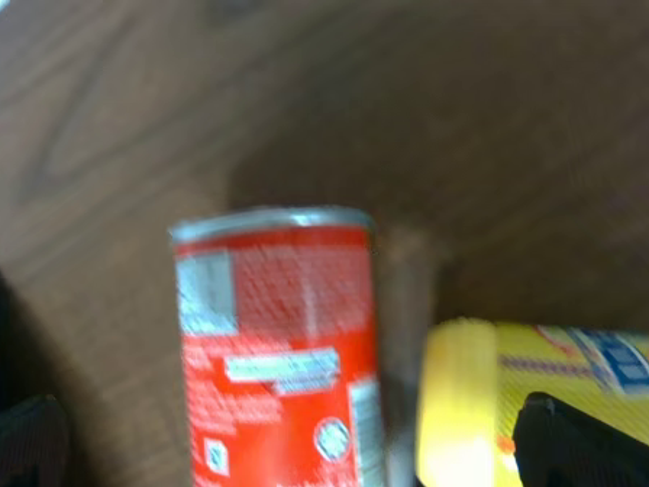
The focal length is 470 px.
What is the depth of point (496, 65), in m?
0.179
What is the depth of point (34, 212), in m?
0.254
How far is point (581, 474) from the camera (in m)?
0.075
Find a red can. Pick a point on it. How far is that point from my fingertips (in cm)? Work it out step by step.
Where the fingertips would meet: at (283, 431), depth ≈ 9.5 cm
Red can: at (274, 263), depth ≈ 13.4 cm
Forward = object depth − fingertip depth = 13.4 − 9.5 = 3.9 cm
Right of the fingertips ≈ -0.3 cm
Down from the fingertips ≈ -3.4 cm
Distance = √(forward² + right² + down²) = √(3.9² + (-0.3)² + (-3.4)²) = 5.2 cm
